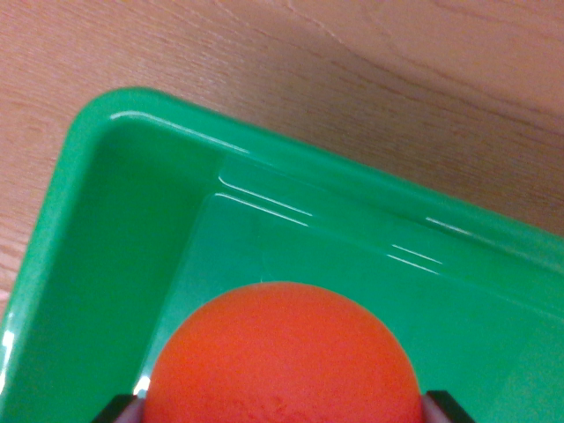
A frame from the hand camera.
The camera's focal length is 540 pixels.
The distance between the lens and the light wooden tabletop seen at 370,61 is 31.3 cm.
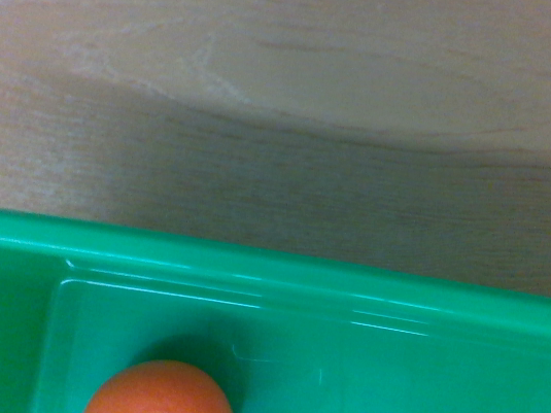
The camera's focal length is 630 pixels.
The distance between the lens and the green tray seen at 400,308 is 22.5 cm.
